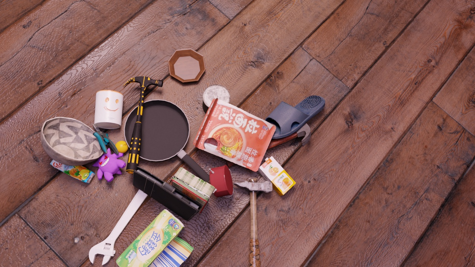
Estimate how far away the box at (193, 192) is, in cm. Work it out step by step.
Opposite edges: (172, 176), (208, 200)
True size ~ 12.4 cm
Size in pixels = sqrt((208 - 172)**2 + (200 - 176)**2) = 43 px
Focal length ~ 340 px
Depth = focal length * true size / size in pixels = 340 * 12.4 / 43 = 98.0 cm
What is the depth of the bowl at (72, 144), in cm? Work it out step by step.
Opposite edges: (41, 141), (98, 141)
True size ~ 16.9 cm
Size in pixels = 98 - 41 = 57 px
Depth = focal length * true size / size in pixels = 340 * 16.9 / 57 = 100.8 cm
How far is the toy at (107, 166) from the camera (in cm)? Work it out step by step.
Opposite edges: (122, 153), (98, 179)
True size ~ 10.8 cm
Size in pixels = sqrt((122 - 98)**2 + (179 - 153)**2) = 35 px
Depth = focal length * true size / size in pixels = 340 * 10.8 / 35 = 104.9 cm
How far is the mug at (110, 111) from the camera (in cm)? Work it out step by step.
Opposite edges: (108, 89), (108, 129)
True size ~ 12.4 cm
Size in pixels = 129 - 89 = 40 px
Depth = focal length * true size / size in pixels = 340 * 12.4 / 40 = 105.4 cm
